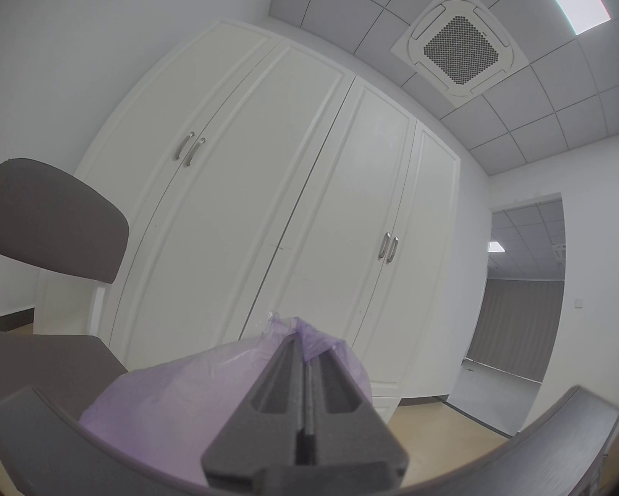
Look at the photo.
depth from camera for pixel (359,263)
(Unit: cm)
approx. 71.2 cm
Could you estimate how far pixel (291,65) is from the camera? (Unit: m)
approx. 0.647 m
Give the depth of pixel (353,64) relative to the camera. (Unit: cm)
approx. 145.3 cm
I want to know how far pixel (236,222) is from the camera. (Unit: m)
approx. 0.579 m
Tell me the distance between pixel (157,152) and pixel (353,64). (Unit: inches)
approx. 78.8 in
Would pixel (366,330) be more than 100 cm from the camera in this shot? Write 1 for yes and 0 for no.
0
